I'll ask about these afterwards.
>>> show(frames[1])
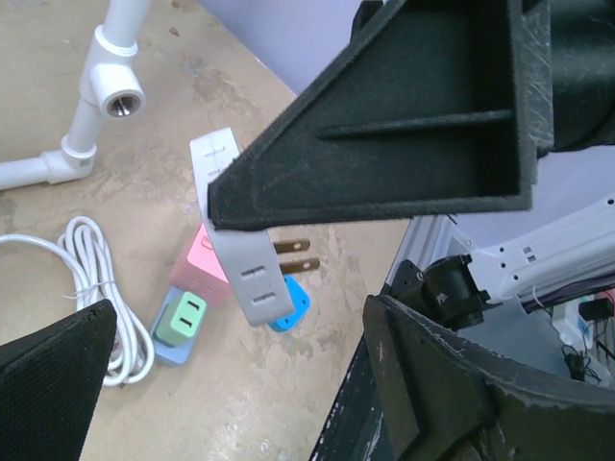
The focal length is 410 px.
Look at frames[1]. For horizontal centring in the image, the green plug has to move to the right.
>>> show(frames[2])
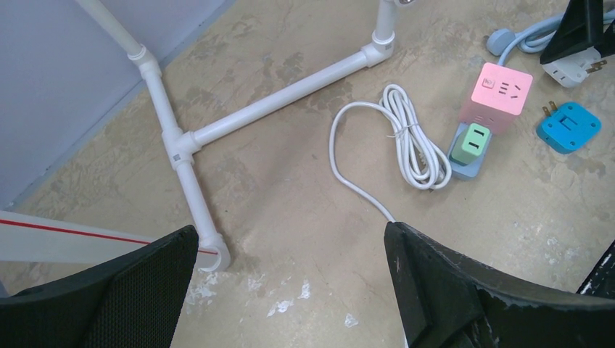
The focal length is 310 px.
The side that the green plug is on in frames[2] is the right.
